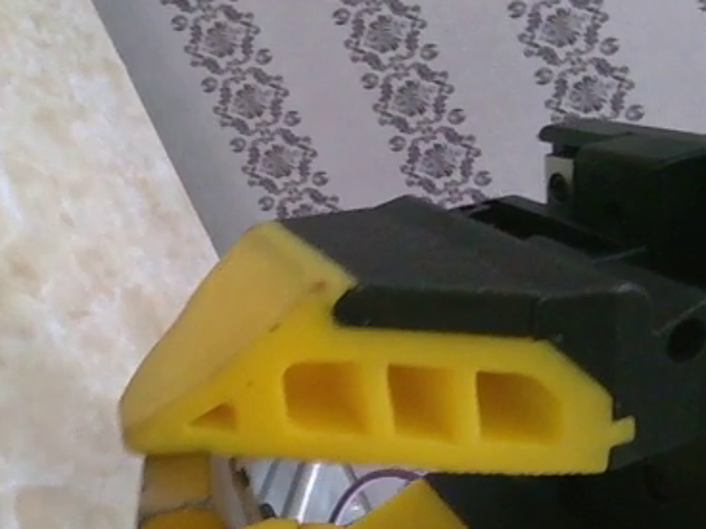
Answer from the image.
Depth check: which is nearer the camera, point x=540, y=353 or point x=89, y=221? Tell me briefly. That would be point x=540, y=353.
Depth check: which is nearer the camera, point x=304, y=443 or point x=382, y=211? Tell me briefly. That would be point x=304, y=443.
Depth check: which is nearer the camera, point x=534, y=451 or point x=350, y=54? Tell me briefly. That would be point x=534, y=451.
